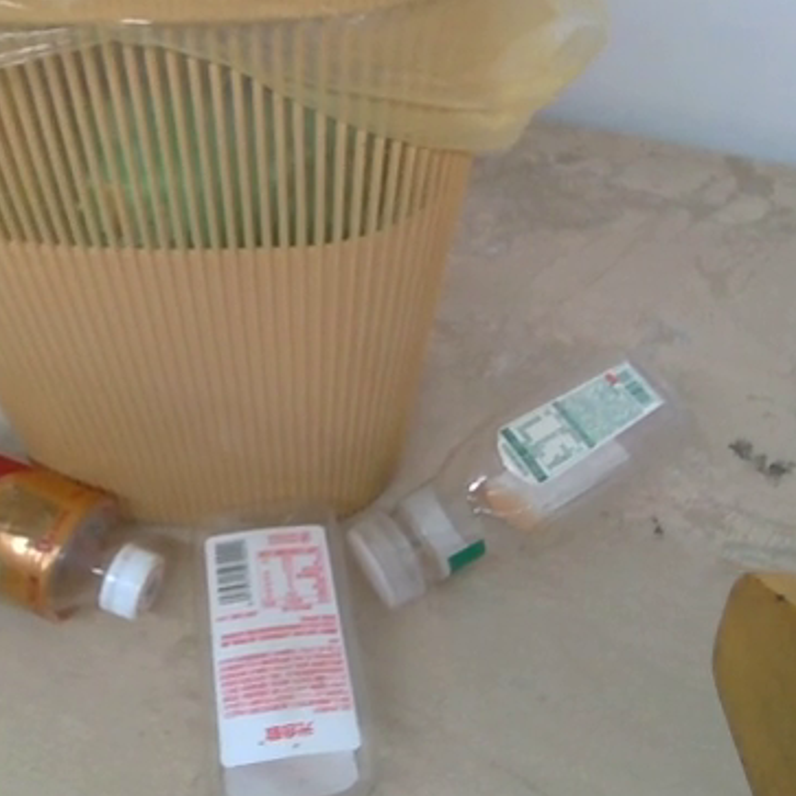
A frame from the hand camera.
If the goal is to get the barcode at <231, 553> nearer the photo's vertical midline, should I tap its right or left side?
Options: right | left
left

To set a sponge in the opposite half of the image from the barcode, should the robot put it in the left or right half?
Options: right | left
right

Camera's-eye view: which sideways move, left or right, would risk hitting the white cap at <134, 575>?
Options: left | right
left

